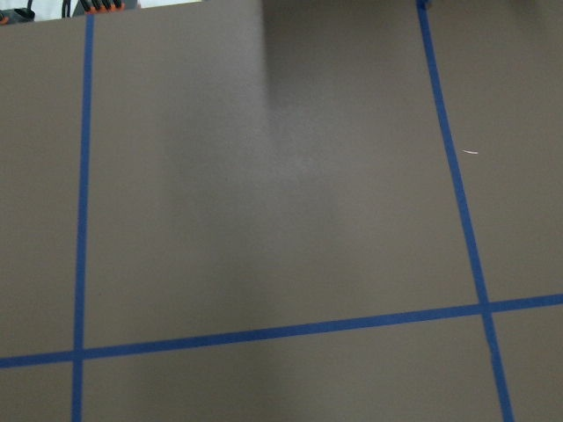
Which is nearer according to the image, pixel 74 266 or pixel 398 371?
pixel 398 371

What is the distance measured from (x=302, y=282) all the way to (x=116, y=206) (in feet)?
0.703

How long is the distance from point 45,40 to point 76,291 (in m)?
0.310

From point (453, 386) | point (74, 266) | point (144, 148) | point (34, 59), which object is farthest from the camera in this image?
point (34, 59)

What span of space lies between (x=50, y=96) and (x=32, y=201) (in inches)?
5.02

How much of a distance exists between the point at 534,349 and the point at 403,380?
13.0 centimetres

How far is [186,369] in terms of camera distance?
39.4cm

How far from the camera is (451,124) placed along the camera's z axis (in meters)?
0.449

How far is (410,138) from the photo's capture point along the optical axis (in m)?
0.447

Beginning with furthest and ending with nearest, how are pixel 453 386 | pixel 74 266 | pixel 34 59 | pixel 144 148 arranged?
pixel 34 59
pixel 144 148
pixel 74 266
pixel 453 386

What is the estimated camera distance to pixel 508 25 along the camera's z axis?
47.8 cm

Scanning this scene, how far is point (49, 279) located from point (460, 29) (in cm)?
53.5

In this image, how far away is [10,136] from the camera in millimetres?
461

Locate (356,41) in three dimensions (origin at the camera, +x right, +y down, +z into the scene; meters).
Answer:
(0.087, -0.198, 0.479)

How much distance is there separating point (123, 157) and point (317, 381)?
311 millimetres

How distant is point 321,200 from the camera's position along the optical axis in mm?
432

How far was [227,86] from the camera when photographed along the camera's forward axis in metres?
0.469

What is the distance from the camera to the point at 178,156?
0.449 metres

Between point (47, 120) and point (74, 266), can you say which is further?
point (47, 120)

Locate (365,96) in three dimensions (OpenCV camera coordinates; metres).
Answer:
(0.094, -0.129, 0.461)

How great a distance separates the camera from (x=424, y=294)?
40.5 centimetres

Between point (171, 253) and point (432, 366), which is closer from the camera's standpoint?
point (432, 366)

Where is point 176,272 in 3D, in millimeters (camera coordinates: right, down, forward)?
(-109, 65, 417)
